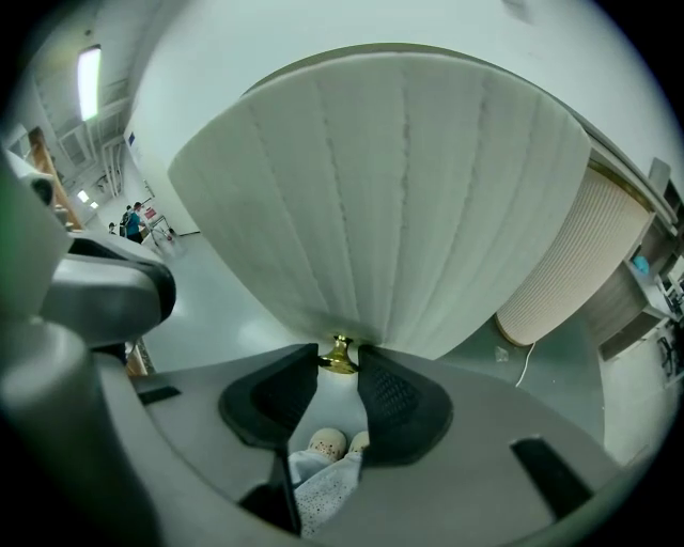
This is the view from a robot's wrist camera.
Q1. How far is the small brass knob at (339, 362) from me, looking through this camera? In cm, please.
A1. Depth: 10.2 cm.

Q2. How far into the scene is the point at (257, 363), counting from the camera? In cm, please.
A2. I'd estimate 6.7 cm.

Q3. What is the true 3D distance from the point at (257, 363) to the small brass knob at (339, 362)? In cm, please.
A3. My estimate is 5.6 cm.

